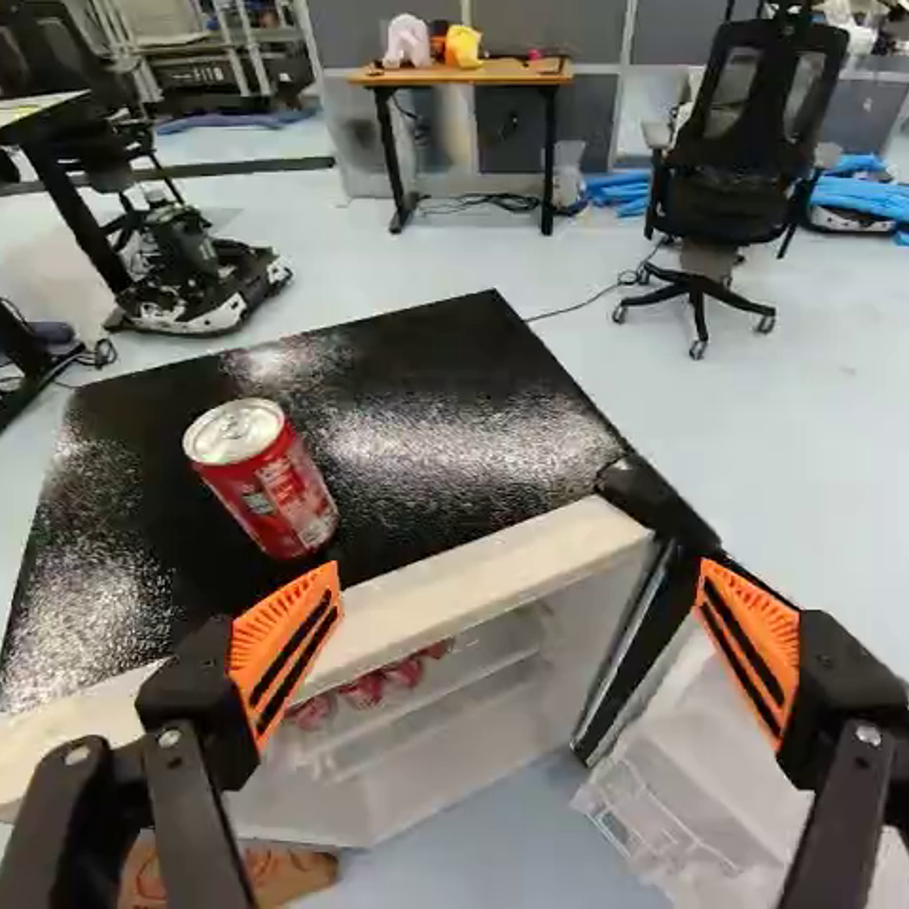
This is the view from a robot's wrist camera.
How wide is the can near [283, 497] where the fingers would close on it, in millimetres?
approximately 59 millimetres

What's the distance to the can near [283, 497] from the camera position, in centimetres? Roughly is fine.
approximately 28 centimetres

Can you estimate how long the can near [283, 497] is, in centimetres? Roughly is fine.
approximately 11 centimetres

